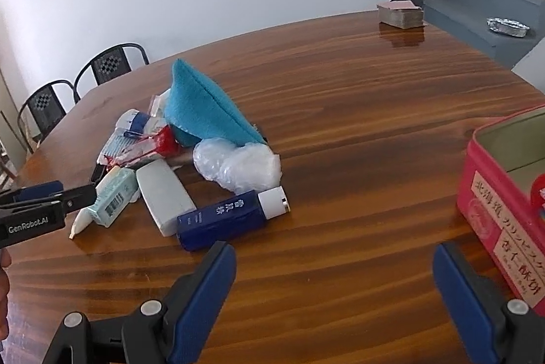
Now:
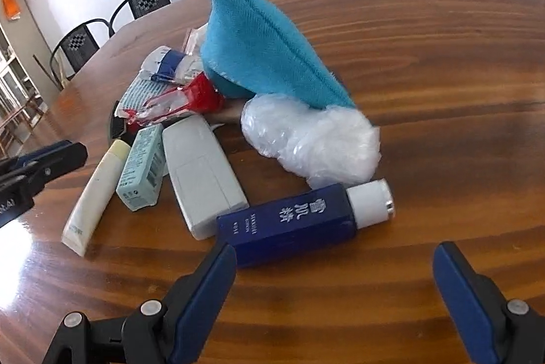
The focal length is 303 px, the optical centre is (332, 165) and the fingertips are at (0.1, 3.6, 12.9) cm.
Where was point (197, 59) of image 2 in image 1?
[160, 119]
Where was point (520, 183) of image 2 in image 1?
[388, 182]
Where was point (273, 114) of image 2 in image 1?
[212, 150]
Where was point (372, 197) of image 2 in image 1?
[273, 197]
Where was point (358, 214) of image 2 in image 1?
[265, 207]
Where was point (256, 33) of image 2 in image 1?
[199, 98]
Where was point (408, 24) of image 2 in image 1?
[320, 82]
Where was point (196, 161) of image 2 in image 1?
[161, 186]
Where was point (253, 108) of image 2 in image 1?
[199, 148]
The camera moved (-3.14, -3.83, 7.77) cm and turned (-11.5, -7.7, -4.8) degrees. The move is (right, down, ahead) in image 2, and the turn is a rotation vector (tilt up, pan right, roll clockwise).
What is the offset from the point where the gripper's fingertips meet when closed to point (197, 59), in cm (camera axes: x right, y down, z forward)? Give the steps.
Match in image 1: (160, 119)
Lens distortion: too large to triangulate
Depth by eye ≈ 25.3 cm
Right of the camera ≈ -12.8 cm
Down from the camera ≈ -10.0 cm
From the fingertips = (right, down, depth) − fingertips = (-12.8, -10.0, 25.3) − (0.1, 3.6, 12.9) = (-12.9, -13.6, 12.4) cm
Would the fingertips close on that exact spot? no
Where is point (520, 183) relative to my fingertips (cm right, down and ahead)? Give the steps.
Match in image 1: (388, 182)
Lens distortion: too large to triangulate
Depth by eye ≈ 14.8 cm
Right of the camera ≈ 10.7 cm
Down from the camera ≈ 1.0 cm
From the fingertips = (right, down, depth) − fingertips = (10.7, 1.0, 14.8) − (0.1, 3.6, 12.9) = (10.6, -2.6, 1.9) cm
Would the fingertips close on that exact spot? no
